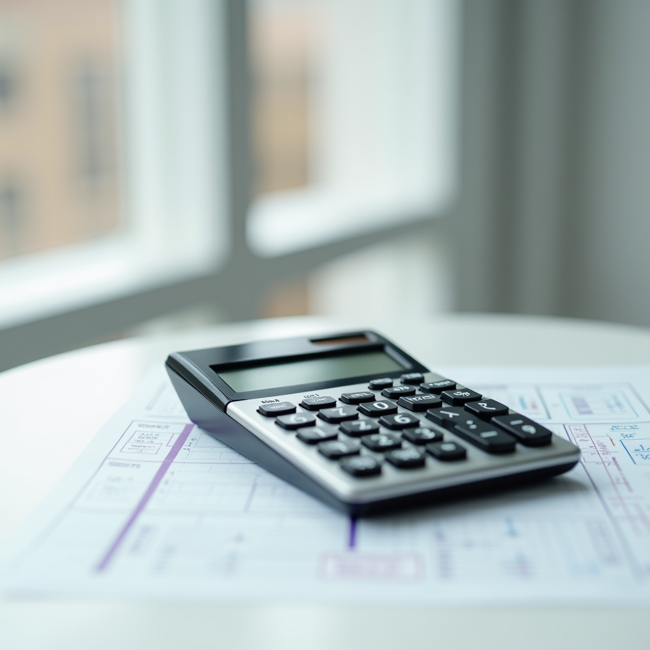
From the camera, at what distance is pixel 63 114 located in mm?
1229

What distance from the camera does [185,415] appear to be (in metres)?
0.50

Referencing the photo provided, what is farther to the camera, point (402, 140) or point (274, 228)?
point (402, 140)

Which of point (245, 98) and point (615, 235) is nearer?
point (245, 98)

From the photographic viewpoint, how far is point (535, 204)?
2.09 m

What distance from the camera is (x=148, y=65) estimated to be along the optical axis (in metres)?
1.22

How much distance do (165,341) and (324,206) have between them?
1084 mm

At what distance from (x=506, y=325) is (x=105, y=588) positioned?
21.2 inches

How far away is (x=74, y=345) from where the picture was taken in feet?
3.57

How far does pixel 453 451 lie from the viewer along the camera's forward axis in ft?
1.20

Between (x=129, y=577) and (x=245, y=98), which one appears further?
(x=245, y=98)

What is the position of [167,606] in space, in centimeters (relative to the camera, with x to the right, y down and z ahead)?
(-6, 11, 30)

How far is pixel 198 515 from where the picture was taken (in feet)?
1.19

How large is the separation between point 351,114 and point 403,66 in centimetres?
20

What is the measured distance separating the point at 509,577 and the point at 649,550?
0.21 feet

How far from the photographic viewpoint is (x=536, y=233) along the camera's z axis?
6.91ft

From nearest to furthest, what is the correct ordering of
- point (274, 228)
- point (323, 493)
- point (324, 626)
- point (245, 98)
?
point (324, 626), point (323, 493), point (245, 98), point (274, 228)

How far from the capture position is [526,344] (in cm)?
69

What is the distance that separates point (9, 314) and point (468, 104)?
1288mm

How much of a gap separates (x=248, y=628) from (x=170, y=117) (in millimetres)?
1073

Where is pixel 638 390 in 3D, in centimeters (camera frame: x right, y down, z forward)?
(22, 4, 54)

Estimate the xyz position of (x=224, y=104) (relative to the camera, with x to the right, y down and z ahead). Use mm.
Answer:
(-158, -345, 1236)

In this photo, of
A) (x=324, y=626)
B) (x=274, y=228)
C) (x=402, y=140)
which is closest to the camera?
(x=324, y=626)
